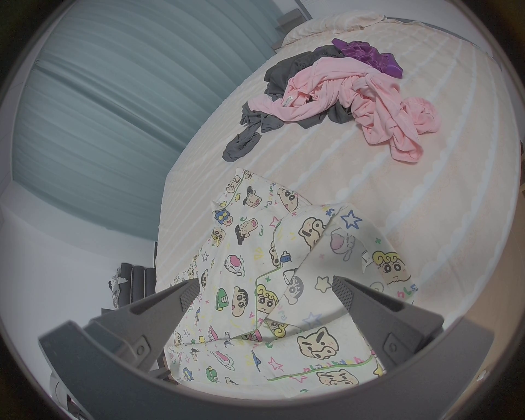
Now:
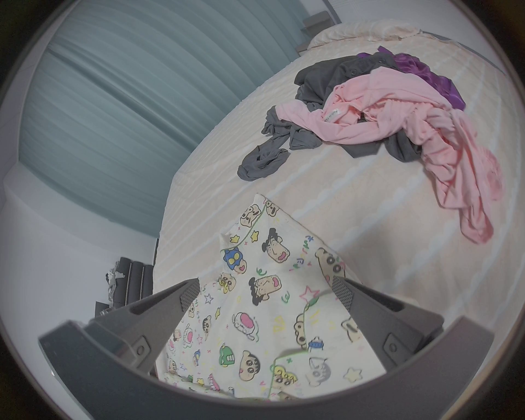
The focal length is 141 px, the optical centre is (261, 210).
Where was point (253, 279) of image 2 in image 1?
[238, 226]
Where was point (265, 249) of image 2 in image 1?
[245, 203]
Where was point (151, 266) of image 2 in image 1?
[152, 267]
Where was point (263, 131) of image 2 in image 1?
[241, 122]
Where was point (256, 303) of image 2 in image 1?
[240, 243]
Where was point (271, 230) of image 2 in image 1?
[248, 188]
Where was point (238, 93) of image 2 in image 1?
[219, 93]
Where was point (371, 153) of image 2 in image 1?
[317, 123]
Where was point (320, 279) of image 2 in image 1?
[283, 209]
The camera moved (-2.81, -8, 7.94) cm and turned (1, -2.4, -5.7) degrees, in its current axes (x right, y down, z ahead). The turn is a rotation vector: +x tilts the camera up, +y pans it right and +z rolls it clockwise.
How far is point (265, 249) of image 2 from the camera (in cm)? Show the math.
Match in image 1: (245, 203)
Lens distortion: small
Corrected for the turn = (245, 203) rotated by (-1, 2.4, 5.7) degrees = (252, 204)
Parallax in y = 204 − 249 = -45 px
Pixels from centre = 204 − 210 = -6 px
Depth = (focal length × move down − pixels from centre × move ahead) / parallax = (141 × (-8) − (-6) × 7.94) / (-45) = (-1128 − (-47.64)) / (-45) = -1080.36 / (-45) = 24.0 cm
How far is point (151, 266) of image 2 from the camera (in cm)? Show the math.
Match in image 1: (152, 267)
Lens distortion: too large to triangulate
Estimated depth ≈ 160.1 cm
